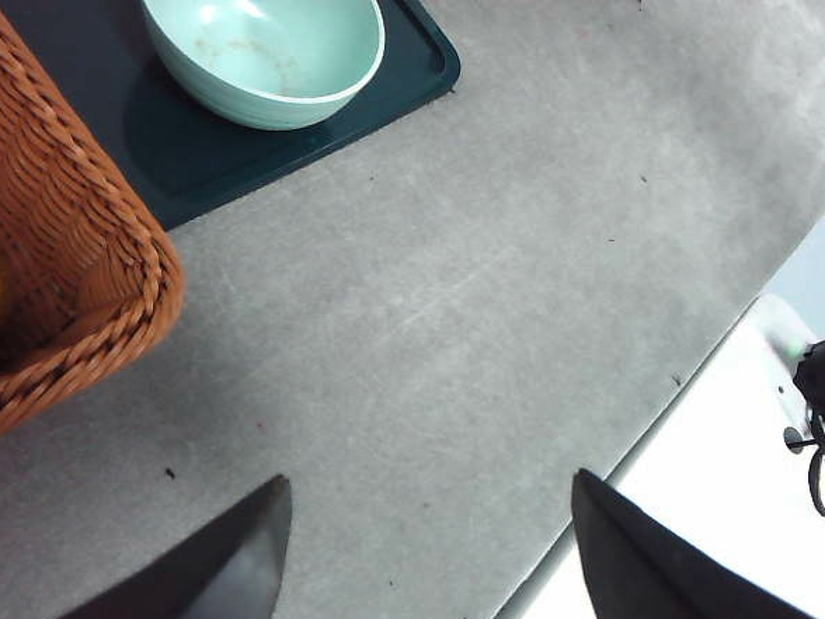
Does the gripper undershoot the bowl seen at x=271, y=63 with its fingertips when it advances 0.7 m in its pointing direction? -> nope
Is the end effector positioned to the right of the bowl seen at x=271, y=63? -> yep
Image-frame direction for moving the dark tray seen at x=396, y=84 into line with the gripper: left or right? -> right
fingertips past the dark tray seen at x=396, y=84 after moving the gripper 0.67 m forward? -> yep
